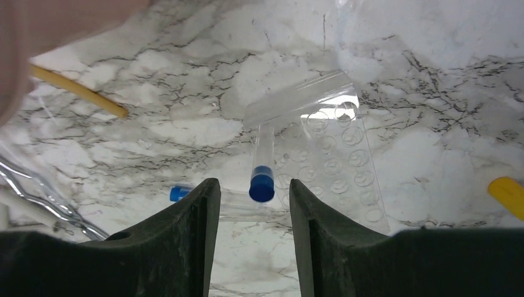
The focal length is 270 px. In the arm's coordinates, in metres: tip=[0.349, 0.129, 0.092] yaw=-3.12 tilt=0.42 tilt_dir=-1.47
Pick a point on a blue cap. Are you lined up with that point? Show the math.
Blue cap: at (262, 185)
Where the gripper would land: (254, 184)
Offset right in the image ≈ 0.005 m
Offset up in the image ≈ 0.006 m
Image right, in the arm's axes = (cos(yaw), sin(yaw)) = (cos(-3.12), sin(-3.12)) = (-1.000, -0.022)
Image up, in the arm's axes = (-sin(yaw), cos(yaw)) = (0.022, -1.000)
Move = offset right * image right + offset up * image up = 0.005 * (-1.000, -0.022) + 0.006 * (0.022, -1.000) = (-0.005, -0.006) m
New position = tip + move = (0.349, 0.129) + (-0.005, -0.006) = (0.344, 0.123) m
Distance to move = sqrt((-0.005)^2 + (-0.006)^2) = 0.008 m
Lined up (within 0.02 m)? 0.008 < 0.02, so yes
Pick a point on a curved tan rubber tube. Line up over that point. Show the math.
Curved tan rubber tube: at (51, 77)
Where the gripper would land: (254, 184)
Offset right in the image ≈ -0.156 m
Offset up in the image ≈ 0.045 m
Image right, in the arm's axes = (cos(yaw), sin(yaw)) = (cos(-3.12), sin(-3.12)) = (-1.000, -0.022)
Image up, in the arm's axes = (-sin(yaw), cos(yaw)) = (0.022, -1.000)
Move = offset right * image right + offset up * image up = -0.156 * (-1.000, -0.022) + 0.045 * (0.022, -1.000) = (0.157, -0.042) m
New position = tip + move = (0.349, 0.129) + (0.157, -0.042) = (0.506, 0.087) m
Distance to move = sqrt(0.157^2 + (-0.042)^2) = 0.163 m
Lined up already (within 0.02 m)? 0.163 >= 0.02, so no
